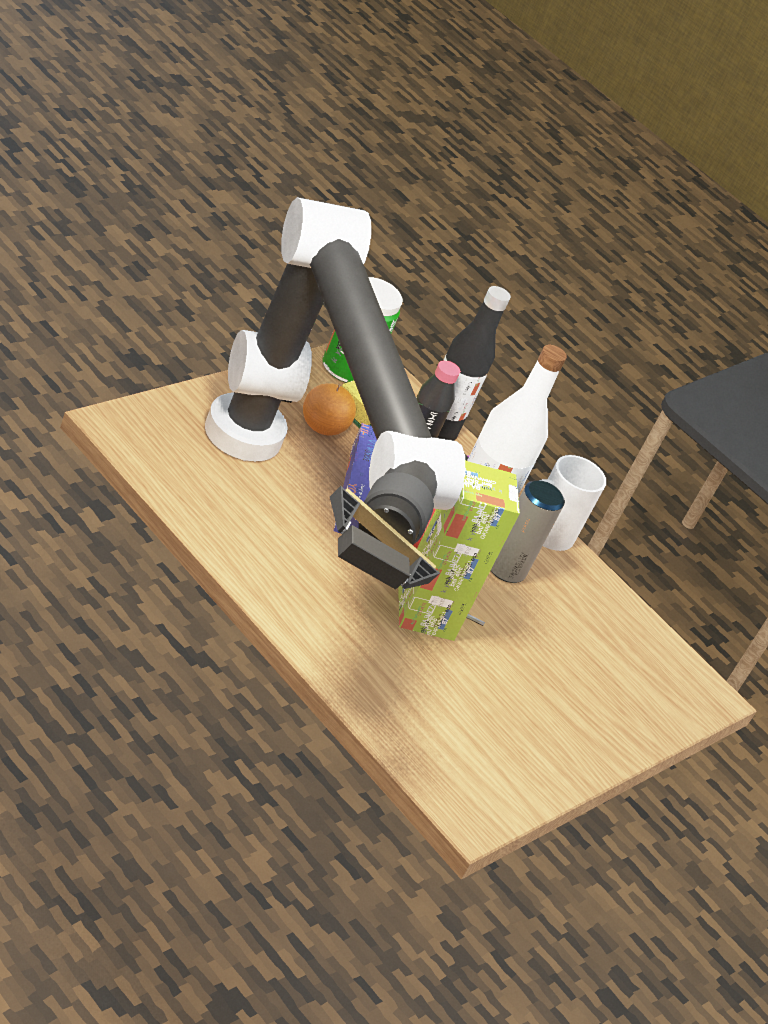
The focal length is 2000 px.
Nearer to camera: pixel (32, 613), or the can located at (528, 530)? can located at (528, 530)
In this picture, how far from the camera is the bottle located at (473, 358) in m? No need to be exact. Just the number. 2.6
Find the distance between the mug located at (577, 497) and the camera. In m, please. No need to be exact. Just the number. 2.5
